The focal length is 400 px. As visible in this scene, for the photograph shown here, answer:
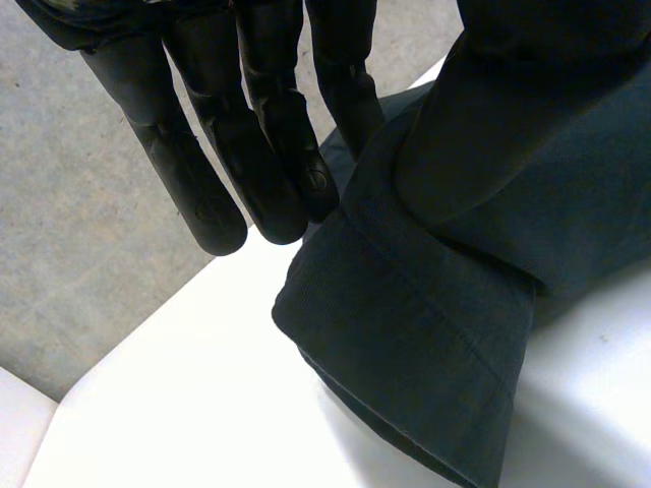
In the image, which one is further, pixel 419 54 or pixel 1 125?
pixel 419 54

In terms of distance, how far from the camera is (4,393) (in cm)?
57.1

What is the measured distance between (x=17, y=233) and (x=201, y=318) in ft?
1.024

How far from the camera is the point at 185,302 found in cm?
64.1

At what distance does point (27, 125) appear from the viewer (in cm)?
57.1

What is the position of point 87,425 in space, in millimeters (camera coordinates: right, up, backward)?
(-312, -233, -517)

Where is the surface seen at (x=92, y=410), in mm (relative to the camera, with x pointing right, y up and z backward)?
(-323, -225, -545)

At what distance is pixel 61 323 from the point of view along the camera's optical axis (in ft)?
2.103

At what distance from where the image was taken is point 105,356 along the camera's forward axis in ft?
2.205

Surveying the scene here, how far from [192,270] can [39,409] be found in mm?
305

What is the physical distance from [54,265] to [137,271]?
0.120 meters

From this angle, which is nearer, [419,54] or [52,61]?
[52,61]

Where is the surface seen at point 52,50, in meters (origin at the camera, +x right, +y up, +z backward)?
(-0.390, 0.281, -0.563)

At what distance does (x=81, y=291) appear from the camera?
64.2cm

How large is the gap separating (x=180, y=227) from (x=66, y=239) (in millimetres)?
170

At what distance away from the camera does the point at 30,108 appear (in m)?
0.568

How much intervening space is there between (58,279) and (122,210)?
0.146 m

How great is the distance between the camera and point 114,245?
646 millimetres

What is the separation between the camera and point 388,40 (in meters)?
0.743

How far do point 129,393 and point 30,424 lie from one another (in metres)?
0.178
